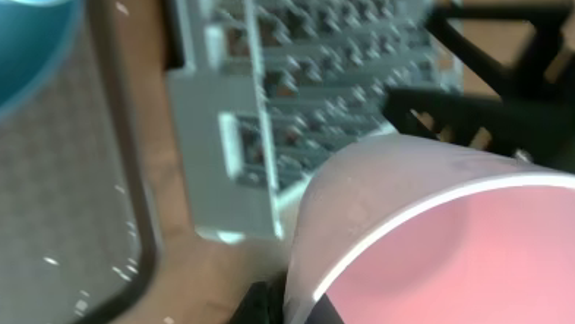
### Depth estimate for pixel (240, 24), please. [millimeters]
353

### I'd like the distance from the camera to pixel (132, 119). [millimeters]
387

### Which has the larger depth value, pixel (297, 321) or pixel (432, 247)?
pixel (432, 247)

